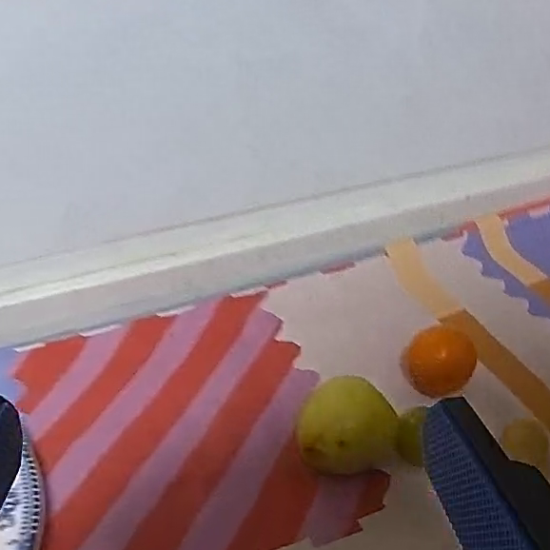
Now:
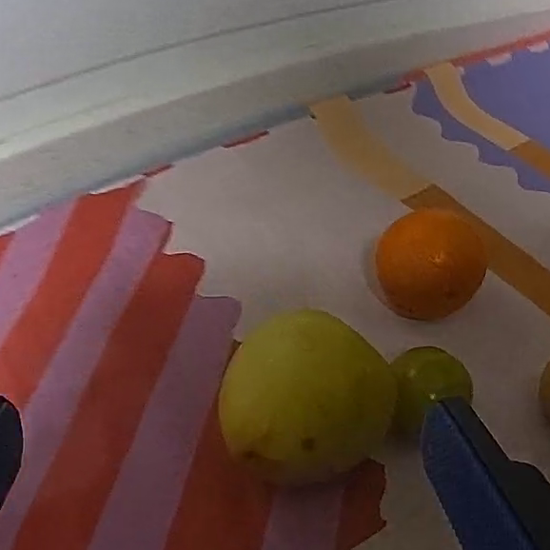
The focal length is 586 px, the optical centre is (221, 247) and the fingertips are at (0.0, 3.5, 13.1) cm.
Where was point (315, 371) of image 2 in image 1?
[349, 406]
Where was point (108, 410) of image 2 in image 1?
[229, 427]
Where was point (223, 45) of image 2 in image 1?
[329, 202]
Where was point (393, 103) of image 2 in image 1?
[447, 247]
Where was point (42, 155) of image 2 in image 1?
[202, 266]
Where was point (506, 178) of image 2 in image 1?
[520, 306]
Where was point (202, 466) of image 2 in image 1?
[281, 462]
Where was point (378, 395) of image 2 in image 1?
[386, 425]
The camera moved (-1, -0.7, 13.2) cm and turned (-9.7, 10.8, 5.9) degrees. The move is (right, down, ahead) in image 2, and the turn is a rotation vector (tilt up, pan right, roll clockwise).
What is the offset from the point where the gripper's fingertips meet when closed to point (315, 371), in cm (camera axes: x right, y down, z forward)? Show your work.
In image 1: (349, 406)
Lens distortion: too large to triangulate
Depth ≈ 14.6 cm
Right of the camera = (x − centre x) × depth ÷ focal length = (315 − 221) × 14.6 ÷ 586 = 2.3 cm
Down from the camera = (y − centre y) × depth ÷ focal length = (371 − 247) × 14.6 ÷ 586 = 3.1 cm
Offset = (right, down, depth) − fingertips = (2.3, 3.1, 14.6) − (0.0, 3.5, 13.1) = (2.3, -0.4, 1.5) cm
Between the fingers? no
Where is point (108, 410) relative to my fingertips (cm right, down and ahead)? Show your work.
In image 1: (229, 427)
Lens distortion: small
Without the rotation = (229, 427) rotated by (9.7, -10.8, -5.9) degrees = (132, 328)
Disparity in y = 328 − 410 = -82 px
Pixels from centre = 328 − 247 = 81 px
Depth = (focal length × move down − pixels from centre × move ahead) ÷ disparity = (586 × (-0.7) − 81 × 13.2) ÷ (-82) = (-410.2 − 1069.2) ÷ (-82) = -1479.4 ÷ (-82) = 18.0 cm
Right of the camera ≈ -3.6 cm
Down from the camera ≈ 5.2 cm
Offset = (right, down, depth) − fingertips = (-3.6, 5.2, 18.0) − (0.0, 3.5, 13.1) = (-3.6, 1.7, 4.9) cm
Between the fingers? no
